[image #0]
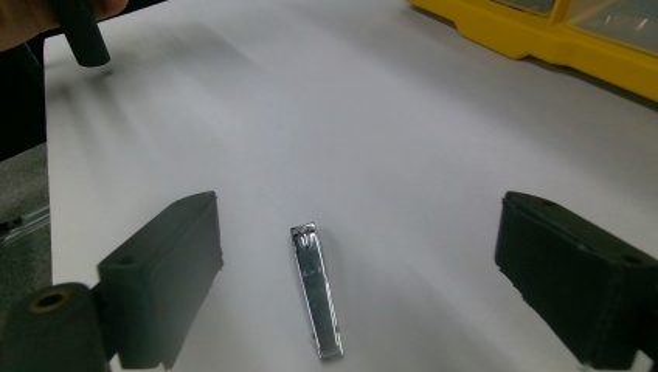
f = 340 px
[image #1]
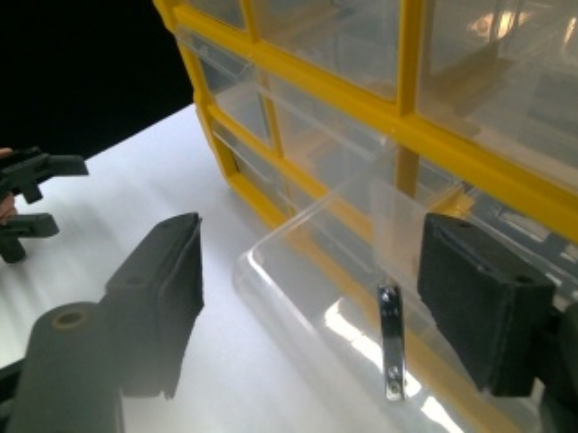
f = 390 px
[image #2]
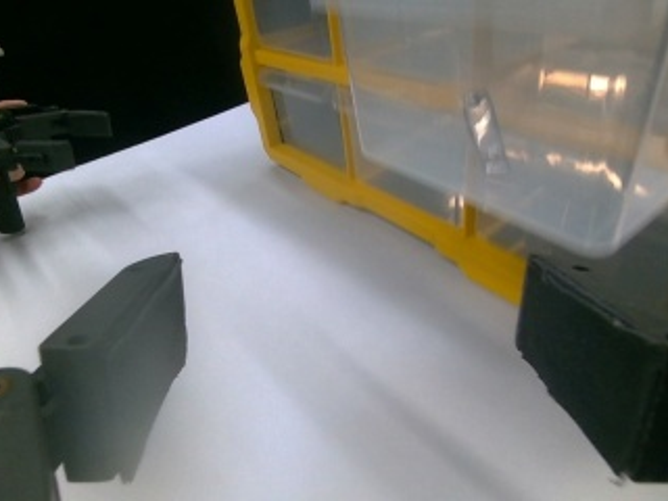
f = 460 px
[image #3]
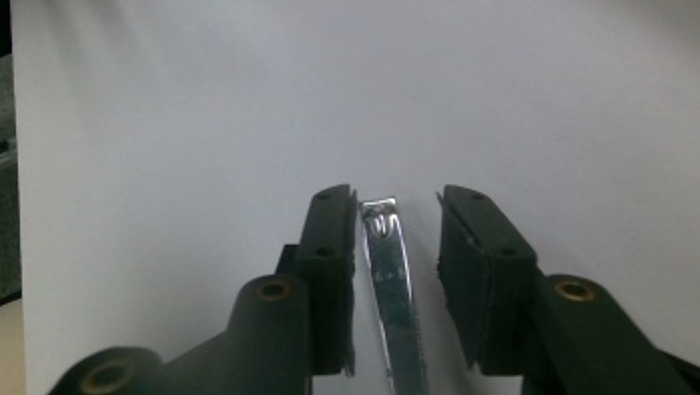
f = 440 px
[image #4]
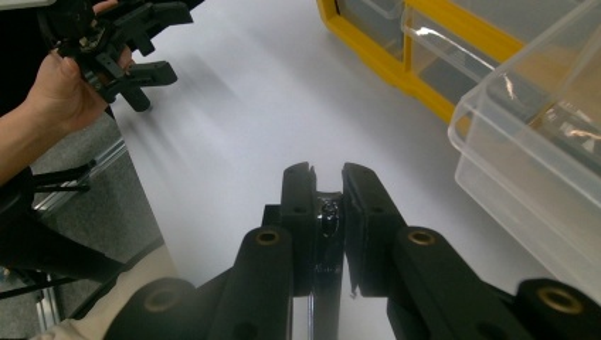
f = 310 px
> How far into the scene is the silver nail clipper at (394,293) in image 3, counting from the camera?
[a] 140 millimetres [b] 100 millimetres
[b]
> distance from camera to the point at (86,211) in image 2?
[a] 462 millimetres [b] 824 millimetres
[a]
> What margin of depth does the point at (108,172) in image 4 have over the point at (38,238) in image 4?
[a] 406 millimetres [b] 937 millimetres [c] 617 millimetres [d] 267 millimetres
[b]
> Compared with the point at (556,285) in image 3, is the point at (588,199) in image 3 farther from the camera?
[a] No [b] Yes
[b]
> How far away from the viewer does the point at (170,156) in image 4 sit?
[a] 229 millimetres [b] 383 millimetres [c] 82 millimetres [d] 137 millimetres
[b]
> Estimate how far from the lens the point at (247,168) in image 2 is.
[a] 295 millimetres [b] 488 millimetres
[b]
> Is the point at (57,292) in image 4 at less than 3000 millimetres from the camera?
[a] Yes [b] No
[a]
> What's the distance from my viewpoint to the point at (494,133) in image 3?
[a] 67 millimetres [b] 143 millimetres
[b]
